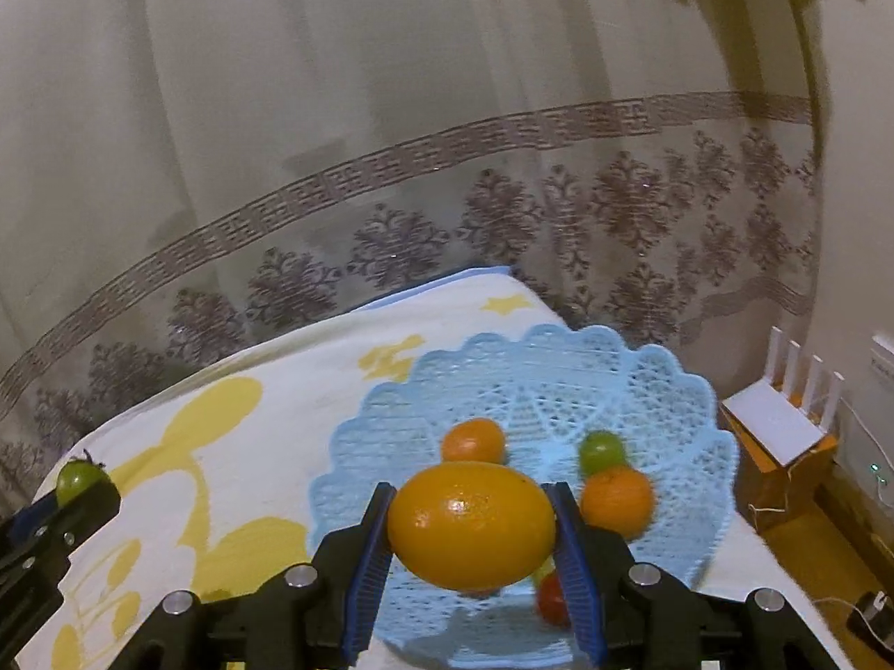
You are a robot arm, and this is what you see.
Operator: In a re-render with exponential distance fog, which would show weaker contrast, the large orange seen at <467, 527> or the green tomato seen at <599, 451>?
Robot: The green tomato.
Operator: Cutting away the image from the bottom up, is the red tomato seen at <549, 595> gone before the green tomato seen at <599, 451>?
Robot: Yes.
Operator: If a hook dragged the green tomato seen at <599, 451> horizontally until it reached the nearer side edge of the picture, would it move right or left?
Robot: Right.
